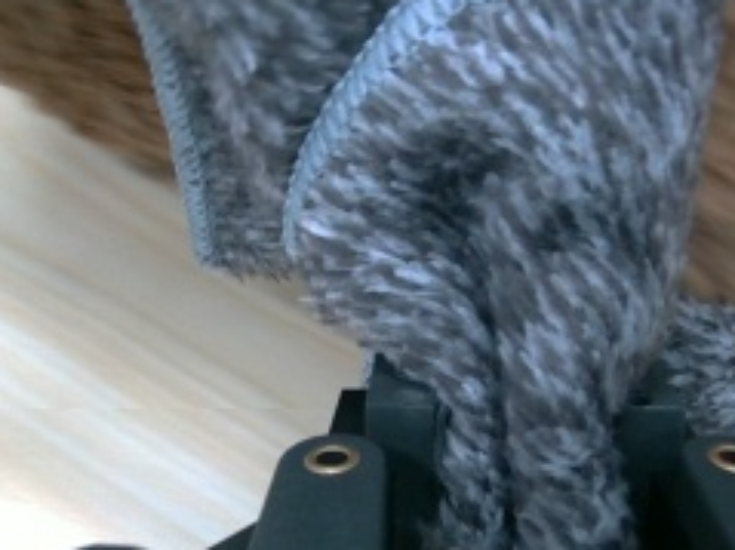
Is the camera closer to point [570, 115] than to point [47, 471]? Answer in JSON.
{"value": true}
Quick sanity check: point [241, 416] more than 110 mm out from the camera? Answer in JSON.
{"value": true}
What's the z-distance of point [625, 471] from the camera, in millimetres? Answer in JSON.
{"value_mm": 73}
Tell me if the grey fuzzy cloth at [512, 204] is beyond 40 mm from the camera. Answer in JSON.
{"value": true}
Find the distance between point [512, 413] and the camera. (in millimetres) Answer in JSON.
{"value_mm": 73}
